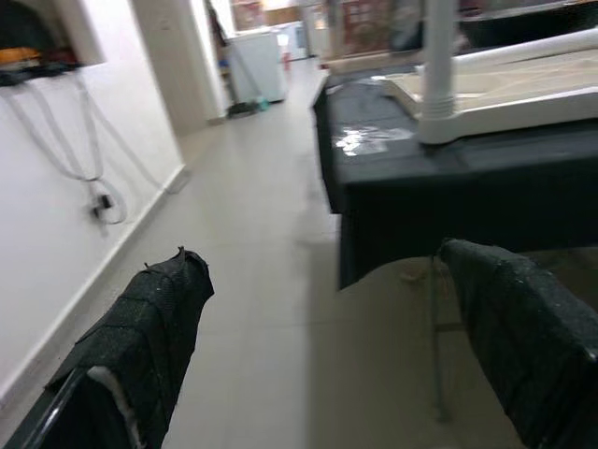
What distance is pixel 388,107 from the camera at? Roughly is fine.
29 inches
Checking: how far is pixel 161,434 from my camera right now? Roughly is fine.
3 inches
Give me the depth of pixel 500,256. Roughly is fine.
3 inches
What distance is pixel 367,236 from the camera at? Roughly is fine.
18 inches
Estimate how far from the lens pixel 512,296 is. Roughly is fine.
3 inches
